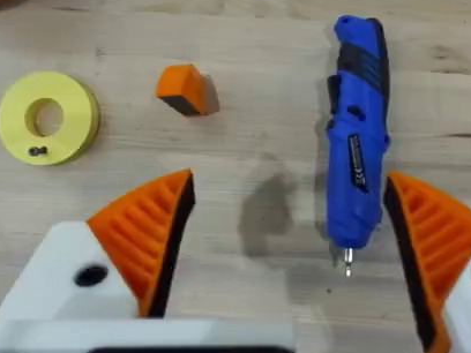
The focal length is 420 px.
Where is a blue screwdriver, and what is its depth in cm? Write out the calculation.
Pixel: (359, 82)
Edges: (358, 17), (358, 248)
Apparent size = 248 − 17 = 231 px
Real size ≈ 19.9 cm
Depth = focal length × real size / apparent size = 420 × 19.9 / 231 = 36.2 cm
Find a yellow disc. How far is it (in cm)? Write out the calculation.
Pixel: (44, 87)
Edges: (48, 73), (48, 164)
Apparent size = 164 − 73 = 91 px
Real size ≈ 8.5 cm
Depth = focal length × real size / apparent size = 420 × 8.5 / 91 = 39.2 cm
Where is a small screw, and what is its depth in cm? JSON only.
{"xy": [36, 150], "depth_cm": 37.7}
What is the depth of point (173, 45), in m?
0.41
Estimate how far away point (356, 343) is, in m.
0.38
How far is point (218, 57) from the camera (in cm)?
40.5
